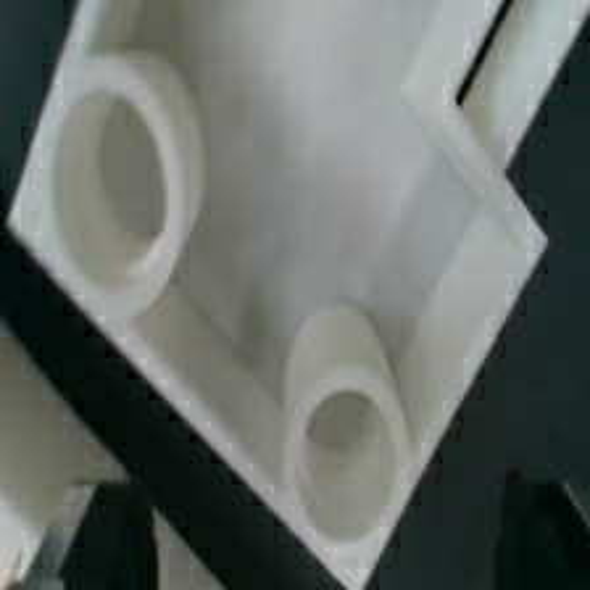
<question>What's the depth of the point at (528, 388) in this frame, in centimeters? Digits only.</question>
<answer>13.7</answer>
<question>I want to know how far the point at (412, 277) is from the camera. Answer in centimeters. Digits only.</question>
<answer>12.6</answer>
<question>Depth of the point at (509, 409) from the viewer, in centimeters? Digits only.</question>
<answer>13.8</answer>
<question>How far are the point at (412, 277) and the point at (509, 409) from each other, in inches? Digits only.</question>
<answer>1.8</answer>
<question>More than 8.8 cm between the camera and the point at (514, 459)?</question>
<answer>yes</answer>
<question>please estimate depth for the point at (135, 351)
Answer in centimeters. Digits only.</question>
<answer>10.0</answer>
